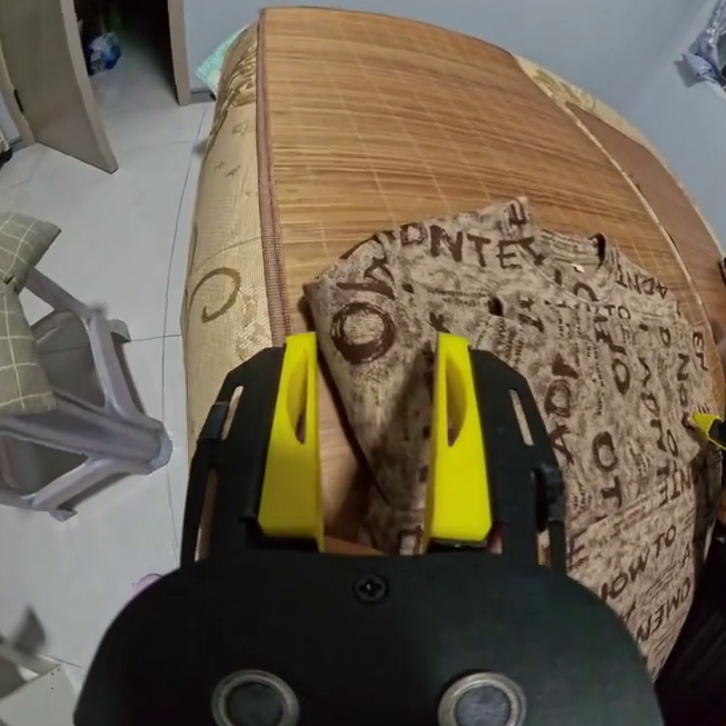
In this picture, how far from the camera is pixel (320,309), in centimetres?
About 19.8 cm.
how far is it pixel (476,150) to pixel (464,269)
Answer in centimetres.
Estimated: 25.9 cm.
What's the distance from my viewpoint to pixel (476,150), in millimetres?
Pixel (476,150) sits about 385 mm away.
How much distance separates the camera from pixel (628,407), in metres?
0.267 m.
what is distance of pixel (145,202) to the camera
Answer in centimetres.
The camera is 90.2 cm from pixel (145,202).
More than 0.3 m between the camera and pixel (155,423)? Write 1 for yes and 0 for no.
1
